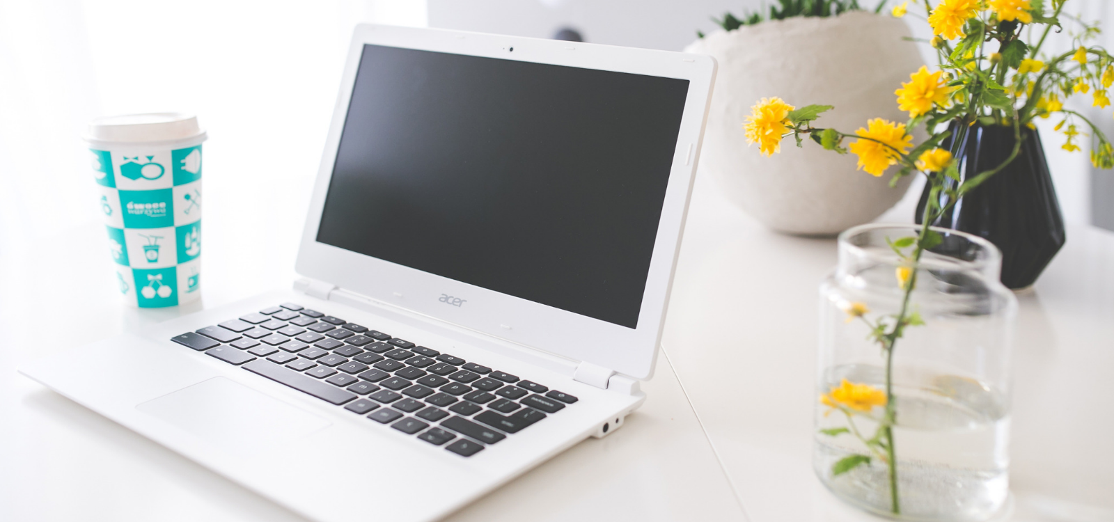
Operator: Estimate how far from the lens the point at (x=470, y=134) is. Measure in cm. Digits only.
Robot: 81.4
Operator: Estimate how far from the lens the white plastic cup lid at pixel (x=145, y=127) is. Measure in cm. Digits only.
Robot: 82.7
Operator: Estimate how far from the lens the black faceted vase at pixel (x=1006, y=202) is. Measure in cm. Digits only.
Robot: 85.2
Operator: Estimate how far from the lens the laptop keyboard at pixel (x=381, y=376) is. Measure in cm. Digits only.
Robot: 71.4
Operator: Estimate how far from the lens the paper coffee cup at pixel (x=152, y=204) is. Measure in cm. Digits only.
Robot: 84.7
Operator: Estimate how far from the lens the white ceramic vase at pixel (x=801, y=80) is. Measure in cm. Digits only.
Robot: 95.5
